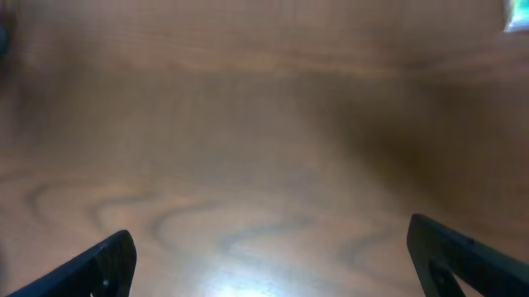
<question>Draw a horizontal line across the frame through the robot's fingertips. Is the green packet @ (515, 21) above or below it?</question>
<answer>above</answer>
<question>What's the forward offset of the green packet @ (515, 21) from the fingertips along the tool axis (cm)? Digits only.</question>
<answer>26.1</answer>
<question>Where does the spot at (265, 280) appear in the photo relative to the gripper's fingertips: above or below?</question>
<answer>below</answer>
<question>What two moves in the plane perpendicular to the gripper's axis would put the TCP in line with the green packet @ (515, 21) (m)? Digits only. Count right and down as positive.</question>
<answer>(+0.282, -0.075)</answer>
